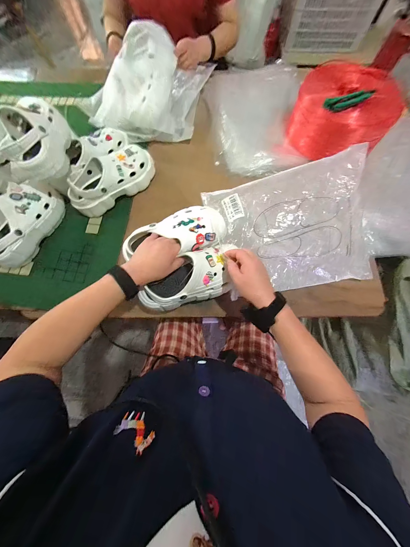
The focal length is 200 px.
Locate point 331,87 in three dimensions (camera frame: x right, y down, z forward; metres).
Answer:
(0.361, -0.531, 0.569)

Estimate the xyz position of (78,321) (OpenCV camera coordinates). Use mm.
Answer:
(-206, 79, 323)

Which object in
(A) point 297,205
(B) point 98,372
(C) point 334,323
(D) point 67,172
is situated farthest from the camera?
(B) point 98,372

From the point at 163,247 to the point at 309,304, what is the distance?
0.389m

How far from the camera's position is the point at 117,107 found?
61.8 centimetres

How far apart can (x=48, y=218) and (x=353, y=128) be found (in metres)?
0.854

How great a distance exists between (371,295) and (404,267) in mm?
111

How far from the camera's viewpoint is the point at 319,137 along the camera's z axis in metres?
0.597

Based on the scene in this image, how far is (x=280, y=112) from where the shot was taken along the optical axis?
0.659 metres

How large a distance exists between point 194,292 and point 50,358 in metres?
0.263

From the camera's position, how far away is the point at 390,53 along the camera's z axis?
1.780 ft

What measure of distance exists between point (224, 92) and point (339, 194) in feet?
1.846

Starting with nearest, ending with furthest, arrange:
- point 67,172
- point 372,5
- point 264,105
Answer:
point 67,172, point 264,105, point 372,5

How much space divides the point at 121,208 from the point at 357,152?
618mm

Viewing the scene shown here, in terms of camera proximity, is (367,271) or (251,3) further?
(251,3)

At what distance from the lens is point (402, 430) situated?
892mm

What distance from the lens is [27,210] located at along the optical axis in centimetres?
50.8

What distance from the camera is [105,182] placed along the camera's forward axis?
54.2 cm

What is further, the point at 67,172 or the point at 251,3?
the point at 251,3

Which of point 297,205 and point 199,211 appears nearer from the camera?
point 297,205

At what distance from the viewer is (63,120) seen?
0.549m

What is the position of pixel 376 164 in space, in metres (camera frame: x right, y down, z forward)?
(0.505, -0.322, 0.588)

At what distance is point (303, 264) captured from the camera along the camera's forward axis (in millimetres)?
488
